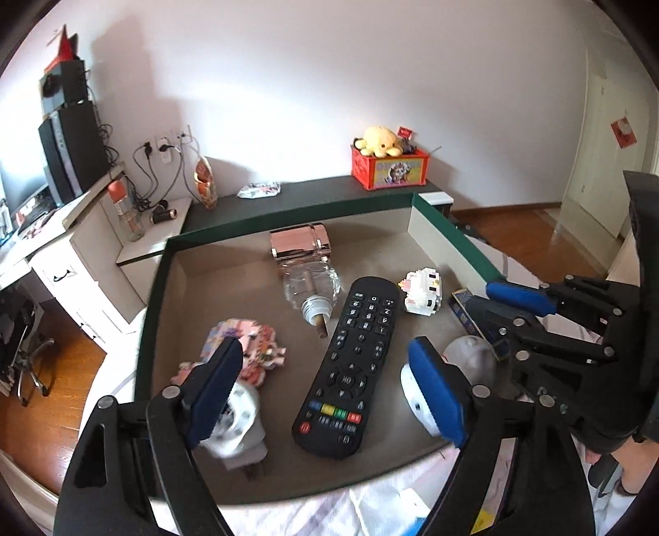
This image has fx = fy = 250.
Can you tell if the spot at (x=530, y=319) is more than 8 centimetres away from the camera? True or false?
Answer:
true
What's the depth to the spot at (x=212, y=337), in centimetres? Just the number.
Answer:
17.6
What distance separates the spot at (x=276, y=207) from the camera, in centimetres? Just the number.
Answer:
97.9
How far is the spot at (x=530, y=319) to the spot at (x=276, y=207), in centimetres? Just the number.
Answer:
96.4
